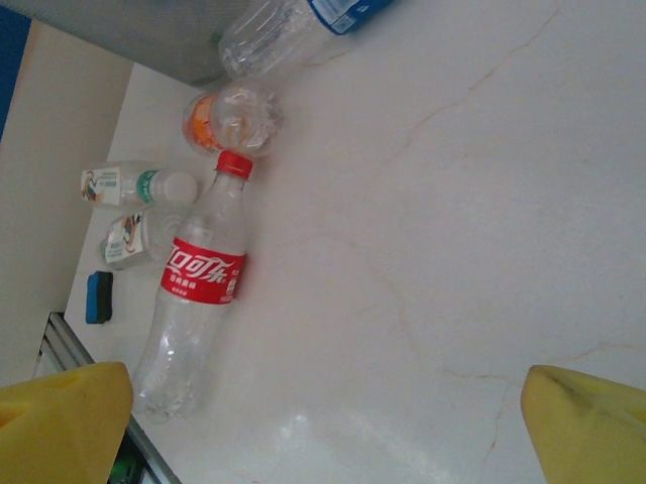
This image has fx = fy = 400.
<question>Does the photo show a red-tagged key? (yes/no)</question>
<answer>no</answer>
